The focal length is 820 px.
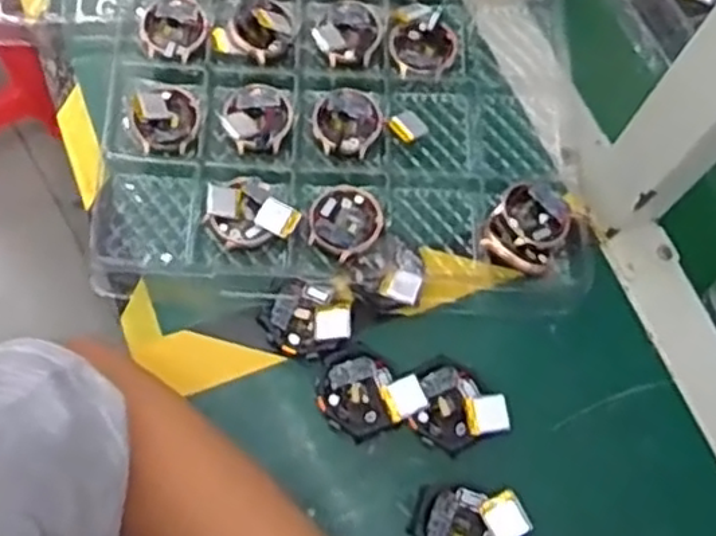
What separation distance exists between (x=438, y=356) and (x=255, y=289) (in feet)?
0.384

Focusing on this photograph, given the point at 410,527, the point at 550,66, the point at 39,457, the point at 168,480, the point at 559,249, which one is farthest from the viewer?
the point at 550,66

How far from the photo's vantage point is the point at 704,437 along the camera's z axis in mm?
496

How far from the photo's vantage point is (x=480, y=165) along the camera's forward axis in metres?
0.539

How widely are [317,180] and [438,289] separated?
0.330ft

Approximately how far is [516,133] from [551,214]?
0.215 ft

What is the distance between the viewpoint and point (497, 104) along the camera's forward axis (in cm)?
55.9

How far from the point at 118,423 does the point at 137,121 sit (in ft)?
0.701

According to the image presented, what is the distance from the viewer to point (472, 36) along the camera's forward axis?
22.28 inches

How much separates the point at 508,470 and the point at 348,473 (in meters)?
0.091

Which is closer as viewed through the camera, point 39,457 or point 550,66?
point 39,457

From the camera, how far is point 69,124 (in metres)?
0.542

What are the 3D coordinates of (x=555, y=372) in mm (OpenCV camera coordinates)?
(117, 62, 501)

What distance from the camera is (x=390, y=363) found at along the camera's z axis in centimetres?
50.3

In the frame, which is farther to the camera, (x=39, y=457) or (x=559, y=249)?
(x=559, y=249)

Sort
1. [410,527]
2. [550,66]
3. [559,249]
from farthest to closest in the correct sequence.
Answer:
[550,66] > [559,249] > [410,527]

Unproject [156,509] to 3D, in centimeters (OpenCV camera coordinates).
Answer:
(-10.3, 12.3, 41.2)

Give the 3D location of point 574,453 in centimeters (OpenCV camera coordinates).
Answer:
(12.4, 10.7, 48.8)

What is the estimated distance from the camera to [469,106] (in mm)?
549

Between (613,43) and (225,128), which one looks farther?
(613,43)

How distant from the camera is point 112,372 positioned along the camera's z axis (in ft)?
1.405

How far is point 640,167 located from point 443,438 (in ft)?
0.623

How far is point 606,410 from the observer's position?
497 millimetres
